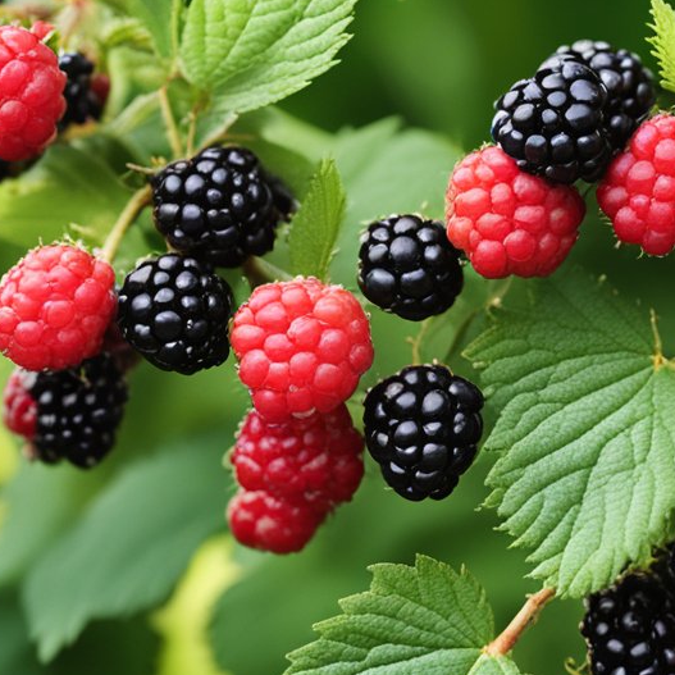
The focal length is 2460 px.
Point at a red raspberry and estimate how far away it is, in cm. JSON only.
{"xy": [300, 347], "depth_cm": 34.8}
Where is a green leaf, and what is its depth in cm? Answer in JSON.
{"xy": [588, 432], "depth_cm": 34.8}
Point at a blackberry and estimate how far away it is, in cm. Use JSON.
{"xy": [643, 652], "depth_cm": 34.6}
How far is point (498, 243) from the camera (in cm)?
35.0
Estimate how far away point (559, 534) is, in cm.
34.0
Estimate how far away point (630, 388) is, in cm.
35.2
